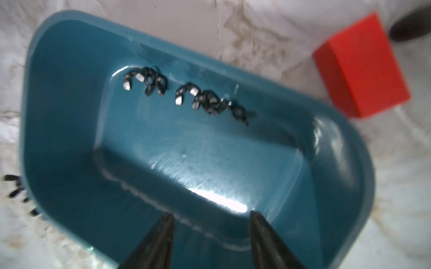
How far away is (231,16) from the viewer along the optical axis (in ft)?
0.453

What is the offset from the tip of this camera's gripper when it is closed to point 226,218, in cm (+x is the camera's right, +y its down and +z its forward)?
(1.4, 3.4, 6.7)

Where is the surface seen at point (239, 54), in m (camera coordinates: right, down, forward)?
(0.025, -0.069, 0.141)

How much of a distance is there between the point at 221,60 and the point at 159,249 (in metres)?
0.143

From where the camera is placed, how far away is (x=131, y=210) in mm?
162

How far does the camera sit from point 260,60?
0.137m

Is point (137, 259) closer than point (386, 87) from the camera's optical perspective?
Yes

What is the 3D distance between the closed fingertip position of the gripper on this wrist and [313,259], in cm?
6.9

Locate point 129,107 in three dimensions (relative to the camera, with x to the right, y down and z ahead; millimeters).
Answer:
(-93, -28, 170)

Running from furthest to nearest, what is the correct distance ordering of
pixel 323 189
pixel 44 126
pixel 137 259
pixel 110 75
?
pixel 110 75, pixel 44 126, pixel 323 189, pixel 137 259

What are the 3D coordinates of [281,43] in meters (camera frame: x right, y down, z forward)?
(0.060, -0.074, 0.132)

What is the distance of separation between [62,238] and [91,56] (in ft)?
0.882

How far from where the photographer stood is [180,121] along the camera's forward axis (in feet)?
0.521

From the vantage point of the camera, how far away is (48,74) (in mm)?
121

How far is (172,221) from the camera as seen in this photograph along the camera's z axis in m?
0.094

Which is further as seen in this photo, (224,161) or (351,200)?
(224,161)

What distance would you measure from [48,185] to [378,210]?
11.85 inches

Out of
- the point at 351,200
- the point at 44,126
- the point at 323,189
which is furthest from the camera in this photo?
the point at 44,126

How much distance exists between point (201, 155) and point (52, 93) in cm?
13.9

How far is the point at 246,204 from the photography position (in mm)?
157

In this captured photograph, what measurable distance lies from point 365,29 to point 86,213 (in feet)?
0.847

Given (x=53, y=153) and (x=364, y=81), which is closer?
(x=364, y=81)

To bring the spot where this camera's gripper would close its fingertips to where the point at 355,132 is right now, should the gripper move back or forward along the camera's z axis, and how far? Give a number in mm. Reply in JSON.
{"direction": "back", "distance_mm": 22}

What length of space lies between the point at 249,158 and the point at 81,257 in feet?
0.972

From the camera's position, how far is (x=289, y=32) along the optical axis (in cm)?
12.9

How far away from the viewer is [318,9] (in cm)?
12.2

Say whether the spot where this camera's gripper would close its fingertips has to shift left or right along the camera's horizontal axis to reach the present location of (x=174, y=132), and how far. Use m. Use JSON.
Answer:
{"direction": "left", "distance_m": 0.041}
